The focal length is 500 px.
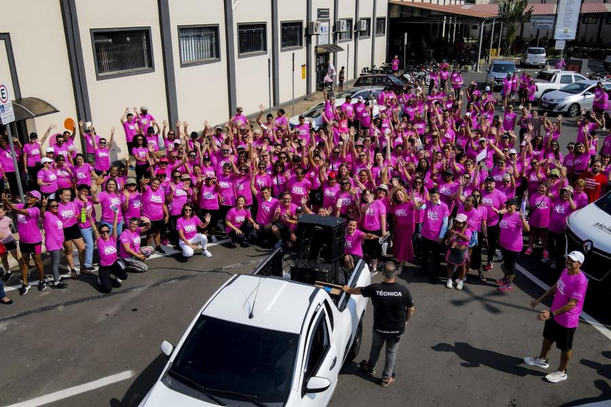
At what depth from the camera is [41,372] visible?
6.32 metres

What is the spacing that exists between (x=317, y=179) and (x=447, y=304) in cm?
382

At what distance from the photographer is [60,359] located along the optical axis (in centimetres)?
656

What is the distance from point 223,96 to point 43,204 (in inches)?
485

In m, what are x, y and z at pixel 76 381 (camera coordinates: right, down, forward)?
(-2.82, 2.19, 6.15)

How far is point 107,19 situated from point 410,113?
9595 mm

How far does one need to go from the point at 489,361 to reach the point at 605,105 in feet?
55.8

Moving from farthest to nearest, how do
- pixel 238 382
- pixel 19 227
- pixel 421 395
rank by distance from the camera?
pixel 19 227, pixel 421 395, pixel 238 382

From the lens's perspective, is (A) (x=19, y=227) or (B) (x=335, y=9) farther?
(B) (x=335, y=9)

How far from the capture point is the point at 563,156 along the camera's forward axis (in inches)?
595

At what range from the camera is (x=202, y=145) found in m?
12.3

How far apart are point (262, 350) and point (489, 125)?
37.9 feet

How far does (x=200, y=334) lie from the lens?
194 inches

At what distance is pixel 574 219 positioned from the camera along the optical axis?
27.2 ft

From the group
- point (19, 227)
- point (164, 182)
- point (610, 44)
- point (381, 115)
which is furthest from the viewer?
point (610, 44)

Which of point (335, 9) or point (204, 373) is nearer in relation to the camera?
point (204, 373)

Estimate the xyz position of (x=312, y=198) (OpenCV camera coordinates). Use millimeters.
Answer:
(149, -114, 10469)

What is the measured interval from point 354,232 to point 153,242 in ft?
14.6

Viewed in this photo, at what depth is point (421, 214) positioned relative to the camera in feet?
29.6

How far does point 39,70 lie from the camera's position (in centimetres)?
1255

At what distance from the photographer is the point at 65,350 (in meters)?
6.76

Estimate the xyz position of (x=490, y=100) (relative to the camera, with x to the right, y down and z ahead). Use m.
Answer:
(6.01, -3.35, 16.22)

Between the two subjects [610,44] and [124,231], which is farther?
[610,44]
